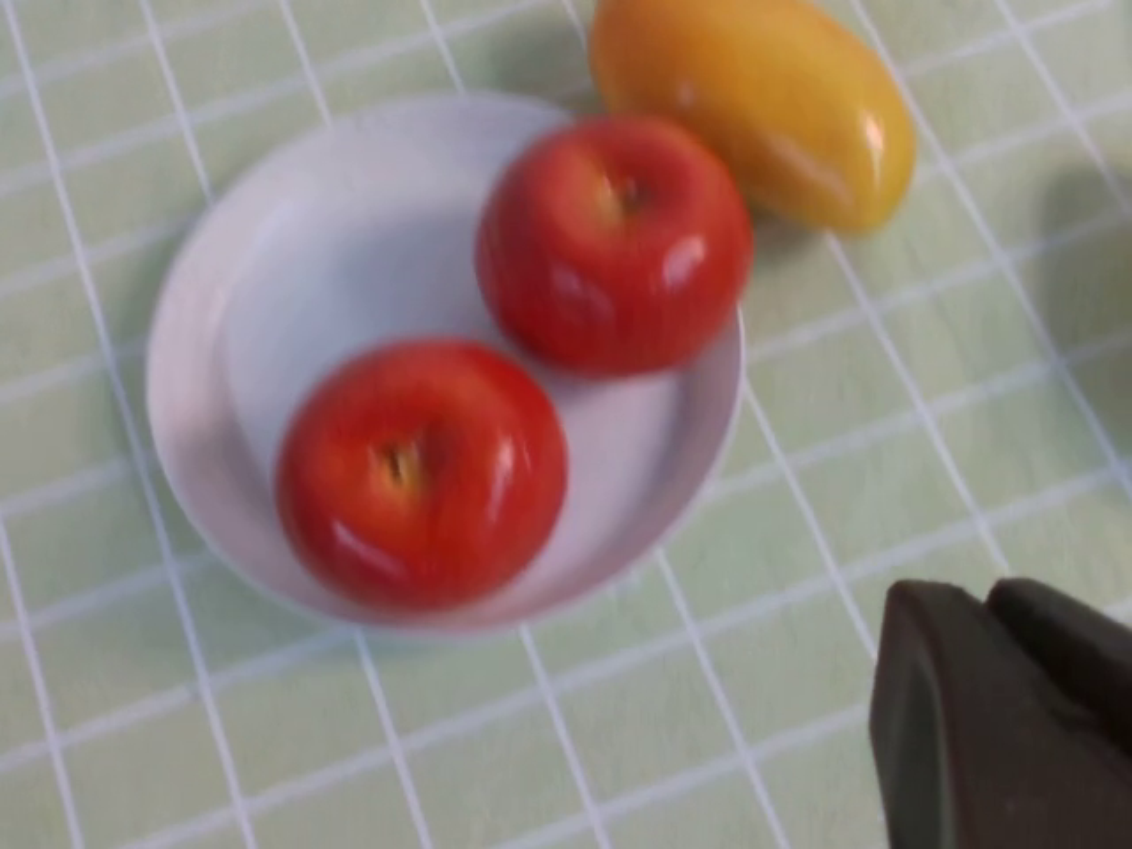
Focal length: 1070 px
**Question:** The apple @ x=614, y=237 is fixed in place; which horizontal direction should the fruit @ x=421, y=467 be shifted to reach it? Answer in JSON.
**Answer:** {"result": "right"}

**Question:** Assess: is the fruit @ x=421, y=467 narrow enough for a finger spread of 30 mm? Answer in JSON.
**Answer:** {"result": false}

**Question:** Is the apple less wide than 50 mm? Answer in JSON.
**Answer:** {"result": false}

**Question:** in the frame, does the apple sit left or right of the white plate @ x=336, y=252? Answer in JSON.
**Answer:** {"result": "right"}

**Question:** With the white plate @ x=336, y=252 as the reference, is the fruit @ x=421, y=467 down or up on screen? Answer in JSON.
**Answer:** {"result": "down"}

